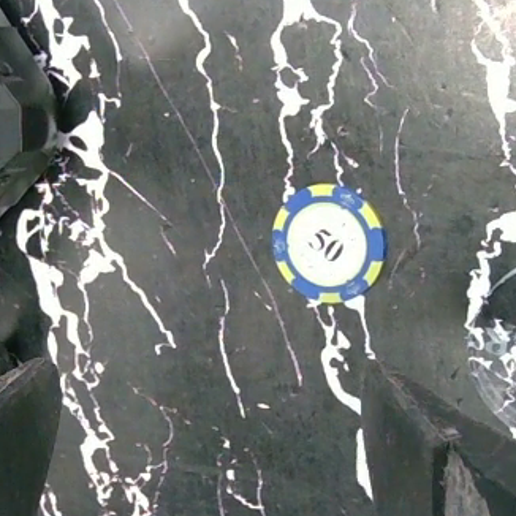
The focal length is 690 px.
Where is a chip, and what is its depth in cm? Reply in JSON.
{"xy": [326, 223], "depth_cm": 22.5}
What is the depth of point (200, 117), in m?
0.242
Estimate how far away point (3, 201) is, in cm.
27.3
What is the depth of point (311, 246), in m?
0.230
